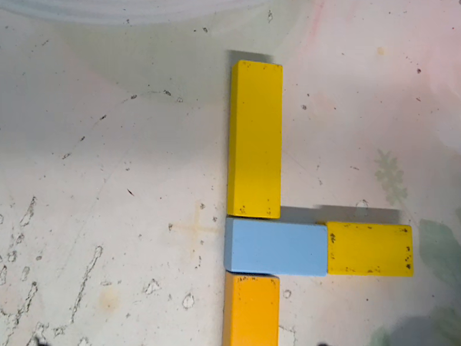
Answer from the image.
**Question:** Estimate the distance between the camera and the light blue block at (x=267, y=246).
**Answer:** 0.232 meters

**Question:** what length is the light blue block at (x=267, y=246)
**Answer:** 0.062 meters

